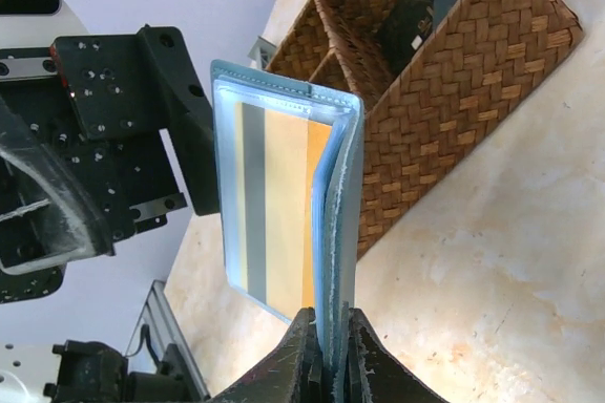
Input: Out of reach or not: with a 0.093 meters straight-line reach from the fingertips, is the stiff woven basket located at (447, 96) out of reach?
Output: yes
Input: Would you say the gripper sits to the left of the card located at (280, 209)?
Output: no
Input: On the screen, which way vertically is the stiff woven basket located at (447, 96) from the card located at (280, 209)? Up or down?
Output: up
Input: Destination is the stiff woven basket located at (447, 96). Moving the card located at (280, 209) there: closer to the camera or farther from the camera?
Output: farther
